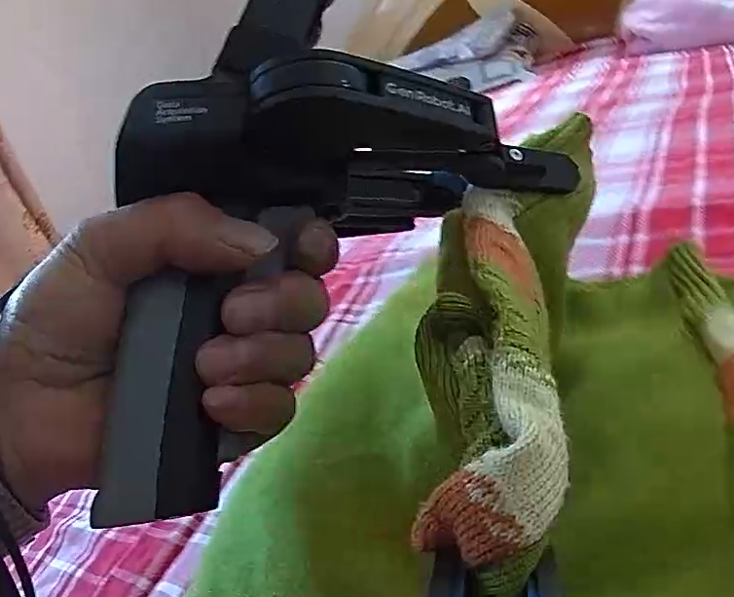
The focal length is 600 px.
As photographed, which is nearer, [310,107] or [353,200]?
[310,107]

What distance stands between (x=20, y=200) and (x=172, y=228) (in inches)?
63.79

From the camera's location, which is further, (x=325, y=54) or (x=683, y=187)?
(x=683, y=187)

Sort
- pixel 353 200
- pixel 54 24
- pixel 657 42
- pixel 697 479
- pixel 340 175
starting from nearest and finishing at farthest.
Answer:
1. pixel 697 479
2. pixel 340 175
3. pixel 353 200
4. pixel 657 42
5. pixel 54 24

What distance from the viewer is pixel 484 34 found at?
1438 millimetres

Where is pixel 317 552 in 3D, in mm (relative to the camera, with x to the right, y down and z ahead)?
(-21, 94, 210)

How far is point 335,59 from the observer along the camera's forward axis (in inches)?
6.55

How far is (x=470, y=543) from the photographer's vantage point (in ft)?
0.326

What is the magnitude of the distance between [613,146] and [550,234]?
0.421 meters

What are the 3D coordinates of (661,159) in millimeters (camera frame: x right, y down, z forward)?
(268, -141, 506)

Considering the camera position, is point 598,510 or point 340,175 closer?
point 598,510

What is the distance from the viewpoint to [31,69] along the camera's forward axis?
1.655 meters

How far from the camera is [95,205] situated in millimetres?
1792

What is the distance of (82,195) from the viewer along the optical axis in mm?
1757

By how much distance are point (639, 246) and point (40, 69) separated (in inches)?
78.04

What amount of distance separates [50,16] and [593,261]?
2.111m

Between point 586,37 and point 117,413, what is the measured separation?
1688mm

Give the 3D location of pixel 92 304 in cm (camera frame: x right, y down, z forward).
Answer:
(-8.6, -0.1, 17.4)

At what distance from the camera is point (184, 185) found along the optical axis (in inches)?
6.86

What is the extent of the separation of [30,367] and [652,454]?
21.0 centimetres

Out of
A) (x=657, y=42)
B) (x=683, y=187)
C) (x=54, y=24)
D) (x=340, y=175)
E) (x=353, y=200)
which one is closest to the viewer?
(x=340, y=175)

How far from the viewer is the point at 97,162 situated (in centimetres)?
181.9

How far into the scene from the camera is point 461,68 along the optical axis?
144.3cm
